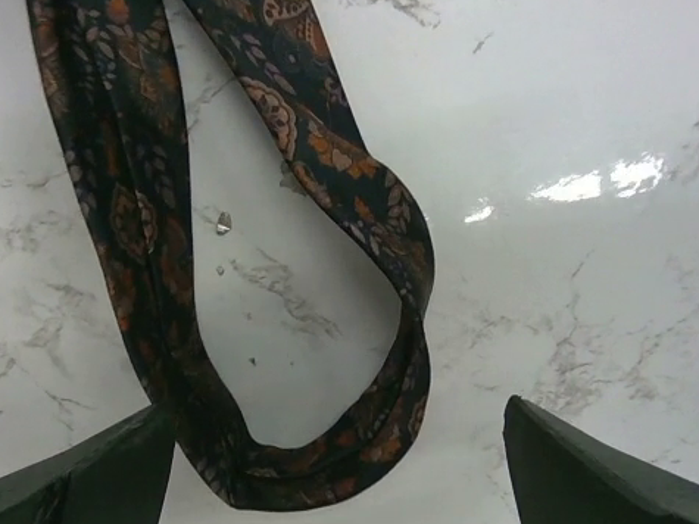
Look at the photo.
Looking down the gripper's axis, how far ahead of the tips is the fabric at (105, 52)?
0.076 m forward.
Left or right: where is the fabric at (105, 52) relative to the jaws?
Left.
